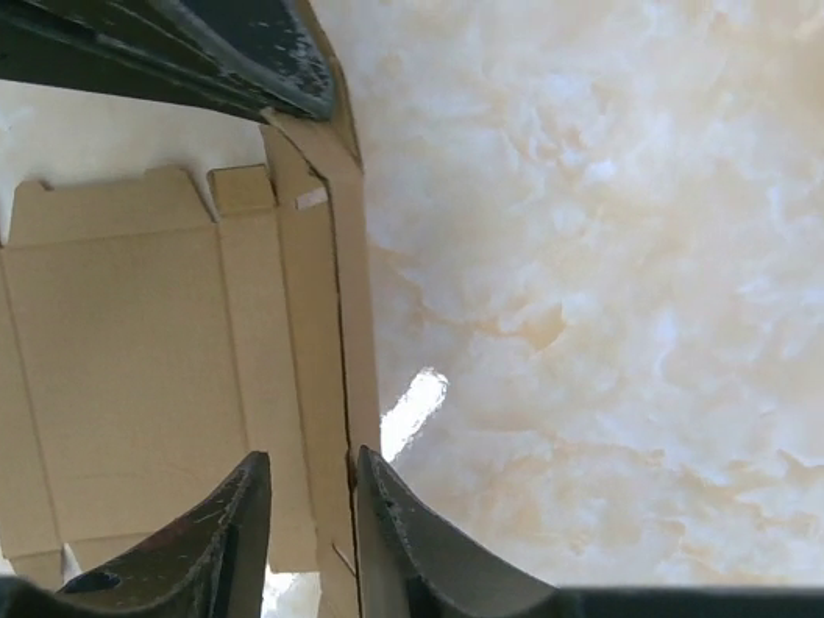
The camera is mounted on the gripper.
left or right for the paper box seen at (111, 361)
Left
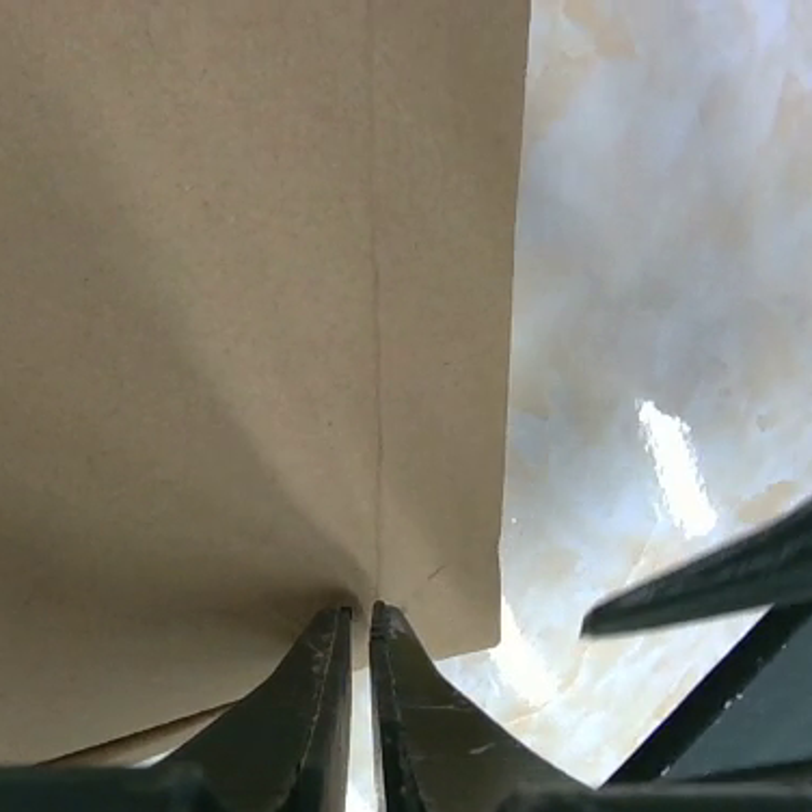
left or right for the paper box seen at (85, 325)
Left
